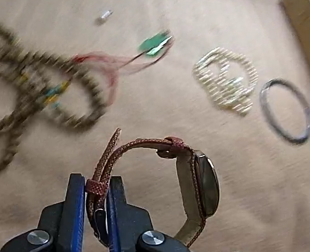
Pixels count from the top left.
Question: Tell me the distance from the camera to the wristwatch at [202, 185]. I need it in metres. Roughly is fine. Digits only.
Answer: 0.12

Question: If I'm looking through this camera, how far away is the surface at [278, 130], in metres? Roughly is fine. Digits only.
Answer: 0.25

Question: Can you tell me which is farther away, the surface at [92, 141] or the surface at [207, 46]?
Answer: surface at [207, 46]

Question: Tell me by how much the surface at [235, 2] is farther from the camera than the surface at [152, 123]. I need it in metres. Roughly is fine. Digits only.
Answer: 0.12

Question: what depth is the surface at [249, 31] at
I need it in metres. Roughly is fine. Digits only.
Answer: 0.31

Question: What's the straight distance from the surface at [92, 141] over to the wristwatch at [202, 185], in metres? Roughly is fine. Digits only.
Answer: 0.09

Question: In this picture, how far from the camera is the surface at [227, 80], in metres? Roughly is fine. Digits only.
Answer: 0.25

